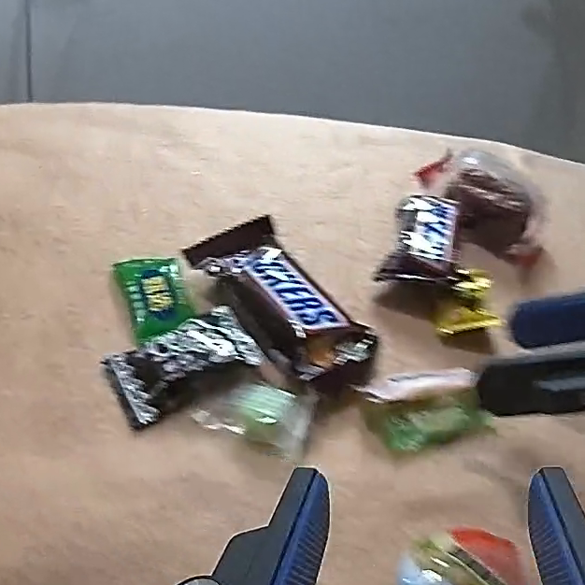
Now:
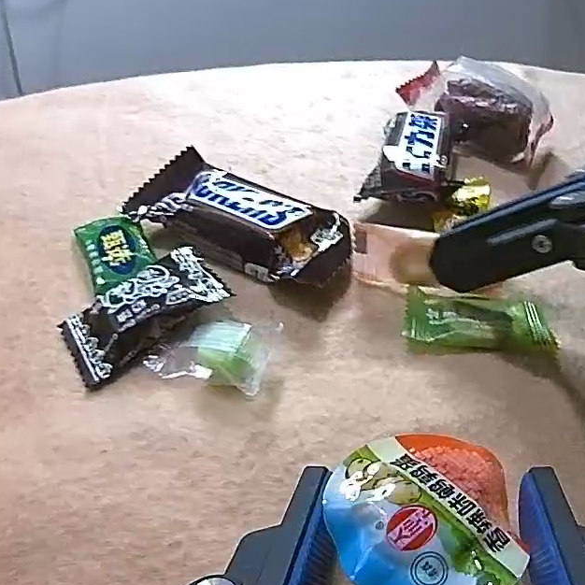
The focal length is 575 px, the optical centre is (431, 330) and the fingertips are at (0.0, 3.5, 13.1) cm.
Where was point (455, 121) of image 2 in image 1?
[464, 210]
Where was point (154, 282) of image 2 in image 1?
[199, 337]
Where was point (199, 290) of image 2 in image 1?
[240, 351]
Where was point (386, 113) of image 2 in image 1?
[400, 190]
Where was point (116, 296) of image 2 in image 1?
[162, 345]
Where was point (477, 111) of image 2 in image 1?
[485, 204]
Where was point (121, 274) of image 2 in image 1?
[163, 321]
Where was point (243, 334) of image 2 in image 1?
[281, 400]
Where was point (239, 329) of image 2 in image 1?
[276, 394]
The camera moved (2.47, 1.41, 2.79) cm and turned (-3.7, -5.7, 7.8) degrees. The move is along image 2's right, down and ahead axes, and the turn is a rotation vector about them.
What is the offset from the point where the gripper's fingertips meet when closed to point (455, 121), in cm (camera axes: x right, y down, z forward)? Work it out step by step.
Match in image 1: (464, 210)
Lens distortion: small
With the camera's turn undone = (464, 210) rotated by (3.7, 5.7, -7.8) degrees = (503, 162)
Shift in x = 503 - 455 = 48 px
Pixels from centre = 503 - 431 = 72 px
Depth = (focal length * move right - pixels from centre * move ahead) / shift = (575 * 2.47 - 72 * 2.79) / 48 = (1420.25 - 200.88) / 48 = 1219.37 / 48 = 25.4 cm
Right of the camera: about 1.1 cm
Down from the camera: about -9.7 cm
Offset = (right, down, depth) - fingertips = (1.1, -9.7, 25.4) - (0.0, 3.5, 13.1) = (1.1, -13.2, 12.3) cm
Would closing now pinch that exact spot? no
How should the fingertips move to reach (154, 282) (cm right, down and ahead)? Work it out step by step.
Match in image 1: (199, 337)
Lens distortion: too large to triangulate
Depth: about 15.6 cm
Right of the camera: about -8.2 cm
Down from the camera: about -1.4 cm
Offset = (right, down, depth) - fingertips = (-8.2, -1.4, 15.6) - (0.0, 3.5, 13.1) = (-8.2, -4.9, 2.5) cm
Would closing now pinch that exact spot? no
